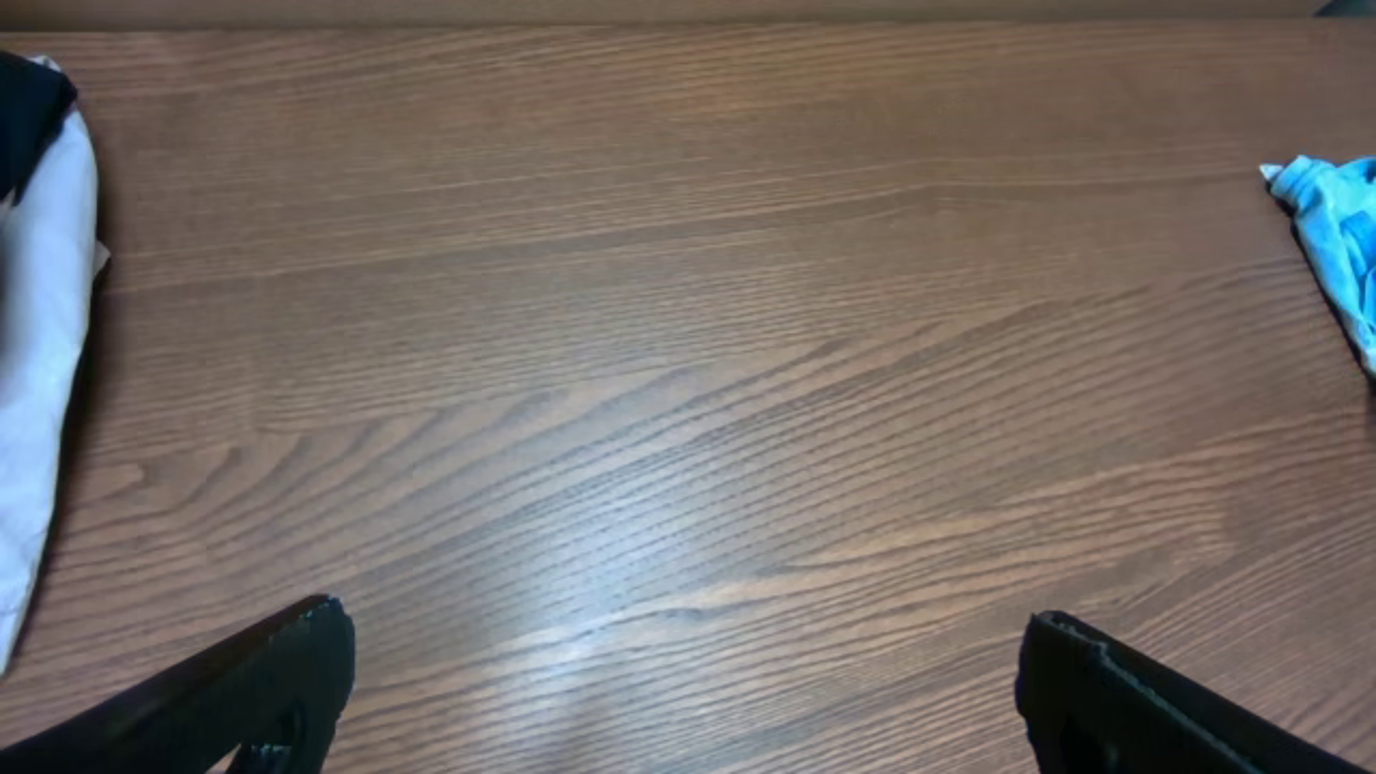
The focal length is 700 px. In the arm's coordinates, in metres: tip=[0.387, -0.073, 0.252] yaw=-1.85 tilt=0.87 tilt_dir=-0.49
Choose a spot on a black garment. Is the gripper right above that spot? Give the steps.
Black garment: at (35, 87)
Going straight down, the gripper lands at: (551, 660)
Error right in the picture ≈ -0.254 m
Error up in the picture ≈ 0.237 m
Picture right, in the arm's axes = (cos(yaw), sin(yaw)) = (cos(-1.85), sin(-1.85)) = (-0.276, -0.961)
Picture up, in the arm's axes = (-sin(yaw), cos(yaw)) = (0.961, -0.276)
Move = error right · picture right + error up · picture up = -0.254 · (-0.276, -0.961) + 0.237 · (0.961, -0.276) = (0.298, 0.179) m
Target = tip + move = (0.387, -0.073) + (0.298, 0.179) = (0.685, 0.106) m
Distance to move = √(0.298² + 0.179²) = 0.348 m
Lined up (within 0.02 m)? 0.348 ≥ 0.02, so no
